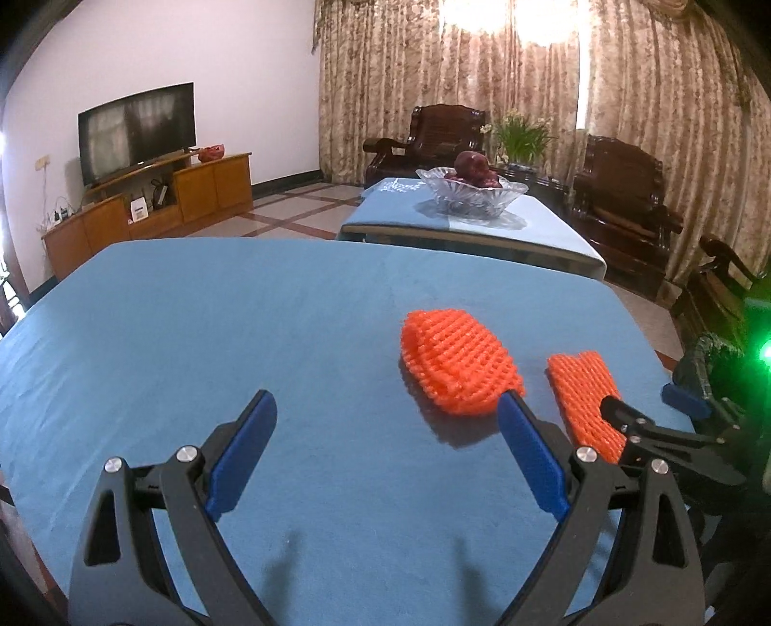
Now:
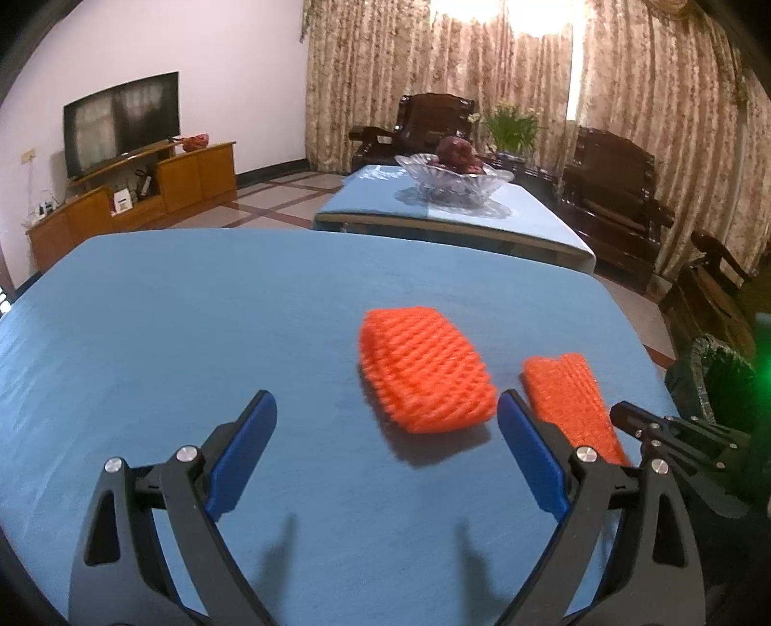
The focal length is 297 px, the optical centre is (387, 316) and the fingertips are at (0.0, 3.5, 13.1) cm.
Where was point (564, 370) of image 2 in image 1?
[584, 365]
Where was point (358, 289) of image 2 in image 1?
[386, 295]
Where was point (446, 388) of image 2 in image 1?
[482, 376]
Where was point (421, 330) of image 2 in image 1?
[456, 328]
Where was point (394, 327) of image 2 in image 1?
[434, 326]
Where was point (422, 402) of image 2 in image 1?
[463, 387]
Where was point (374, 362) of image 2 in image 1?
[416, 357]
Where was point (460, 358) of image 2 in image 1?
[491, 352]
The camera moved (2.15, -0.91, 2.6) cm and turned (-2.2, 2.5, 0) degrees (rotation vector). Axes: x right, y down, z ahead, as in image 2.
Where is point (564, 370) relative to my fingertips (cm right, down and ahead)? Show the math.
In image 1: (584, 365)
Lens distortion: too large to triangulate
Depth by eye: about 22.0 cm
Right of the camera: about 15.3 cm
Down from the camera: about 4.6 cm
Offset = (right, down, depth) - fingertips = (15.3, 4.6, 22.0) - (0.0, 3.5, 13.1) = (15.3, 1.1, 8.9) cm
Between the fingers? no
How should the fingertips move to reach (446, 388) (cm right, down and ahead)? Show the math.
In image 1: (482, 376)
Lens distortion: small
Corrected for the turn = (482, 376) rotated by (2.2, -2.5, 0) degrees = (467, 364)
Disparity in y = 364 - 388 = -24 px
Pixels from centre = 364 - 316 = 48 px
Depth = (focal length * move down - pixels from centre * move ahead) / disparity = (297 * (-0.91) - 48 * 2.6) / (-24) = (-270.27 - 124.8) / (-24) = -395.07 / (-24) = 16.5 cm
Right of the camera: about 3.4 cm
Down from the camera: about 4.1 cm
Offset = (right, down, depth) - fingertips = (3.4, 4.1, 16.5) - (0.0, 3.5, 13.1) = (3.4, 0.6, 3.4) cm
Between the fingers? no
